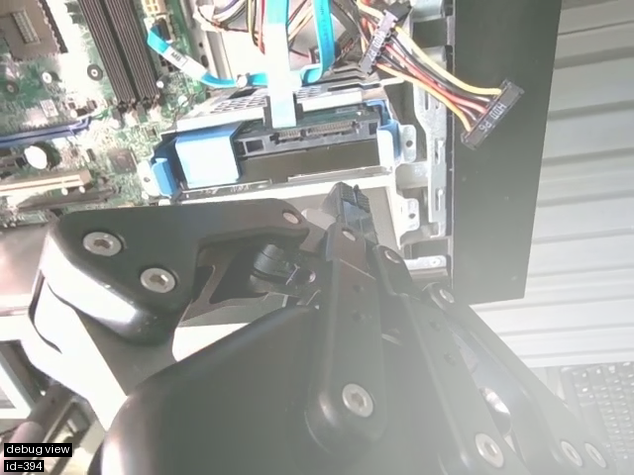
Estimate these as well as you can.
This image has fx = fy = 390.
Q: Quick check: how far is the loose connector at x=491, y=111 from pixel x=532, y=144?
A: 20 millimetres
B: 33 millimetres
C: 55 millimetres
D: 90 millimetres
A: B
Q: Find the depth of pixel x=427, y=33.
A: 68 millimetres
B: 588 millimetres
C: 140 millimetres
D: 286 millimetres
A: C
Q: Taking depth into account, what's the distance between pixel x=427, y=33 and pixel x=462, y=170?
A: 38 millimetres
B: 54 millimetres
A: B
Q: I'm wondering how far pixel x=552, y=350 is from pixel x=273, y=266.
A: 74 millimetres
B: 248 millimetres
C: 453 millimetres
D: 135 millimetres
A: C
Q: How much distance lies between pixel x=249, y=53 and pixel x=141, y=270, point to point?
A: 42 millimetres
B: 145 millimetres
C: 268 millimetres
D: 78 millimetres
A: C
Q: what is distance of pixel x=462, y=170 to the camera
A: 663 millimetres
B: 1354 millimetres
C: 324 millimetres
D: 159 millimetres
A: D
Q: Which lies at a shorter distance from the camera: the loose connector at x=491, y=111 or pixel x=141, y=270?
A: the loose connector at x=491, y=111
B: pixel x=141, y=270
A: B
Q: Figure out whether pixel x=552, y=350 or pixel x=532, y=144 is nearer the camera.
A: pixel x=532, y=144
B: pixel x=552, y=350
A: A
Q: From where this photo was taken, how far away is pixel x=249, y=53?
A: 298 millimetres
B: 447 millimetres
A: A
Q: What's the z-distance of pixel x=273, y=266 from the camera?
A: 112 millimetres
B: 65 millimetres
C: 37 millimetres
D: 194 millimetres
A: A
